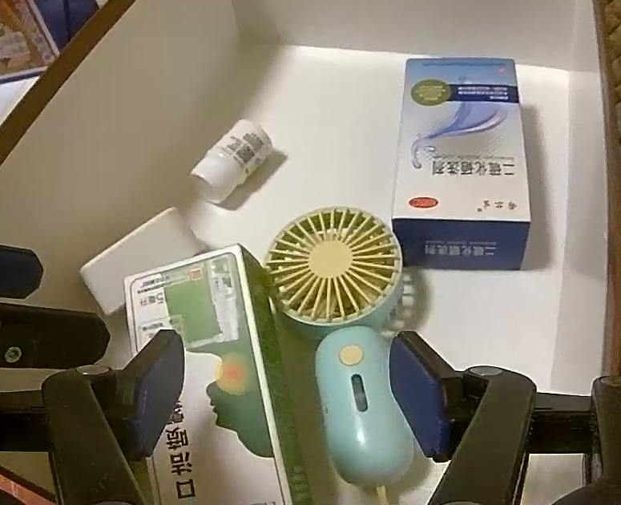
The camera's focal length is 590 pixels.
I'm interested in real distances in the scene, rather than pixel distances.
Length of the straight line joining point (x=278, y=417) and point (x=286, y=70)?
About 0.264m apart.

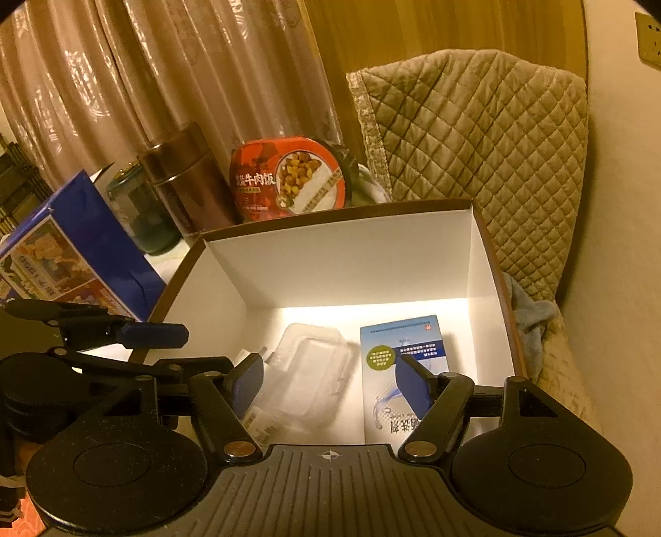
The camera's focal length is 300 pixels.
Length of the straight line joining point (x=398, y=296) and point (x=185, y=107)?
About 1.330m apart.

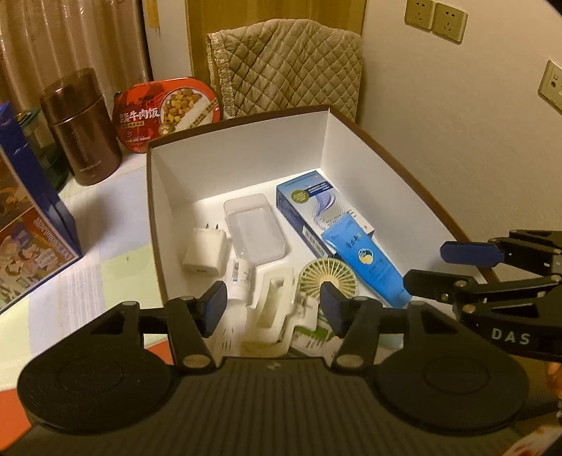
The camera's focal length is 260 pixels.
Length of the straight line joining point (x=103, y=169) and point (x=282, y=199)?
About 0.321m apart.

